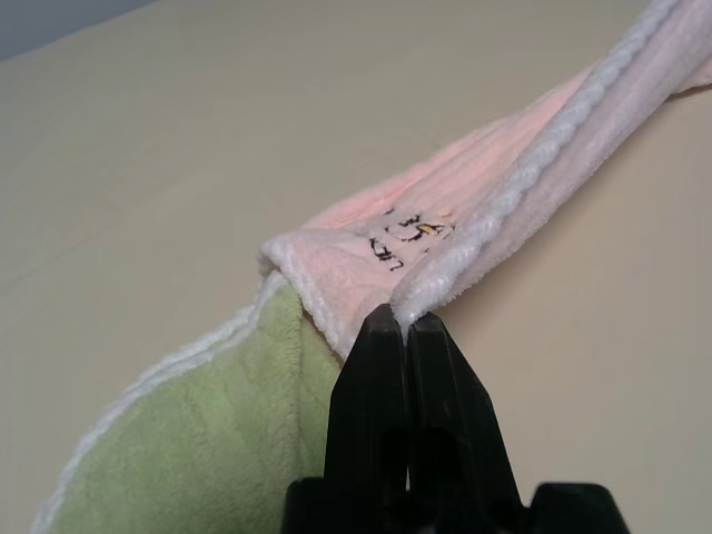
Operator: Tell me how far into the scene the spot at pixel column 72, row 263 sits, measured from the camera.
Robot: 304 mm
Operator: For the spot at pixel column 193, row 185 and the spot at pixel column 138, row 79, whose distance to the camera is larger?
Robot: the spot at pixel column 138, row 79
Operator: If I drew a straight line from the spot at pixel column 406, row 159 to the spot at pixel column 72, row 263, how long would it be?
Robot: 247 mm
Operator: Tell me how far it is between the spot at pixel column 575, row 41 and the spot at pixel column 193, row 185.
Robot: 366 mm
